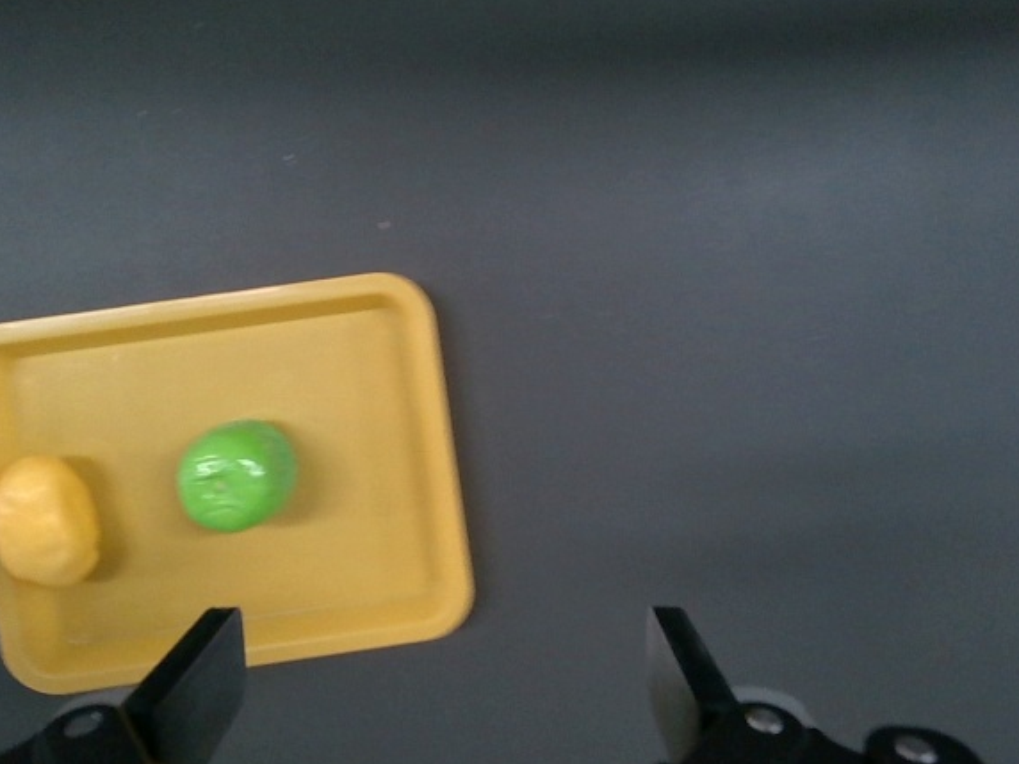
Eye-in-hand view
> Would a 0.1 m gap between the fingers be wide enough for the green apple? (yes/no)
yes
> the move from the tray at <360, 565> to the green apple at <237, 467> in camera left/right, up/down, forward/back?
left: 0.069 m, up: 0.081 m, back: 0.068 m
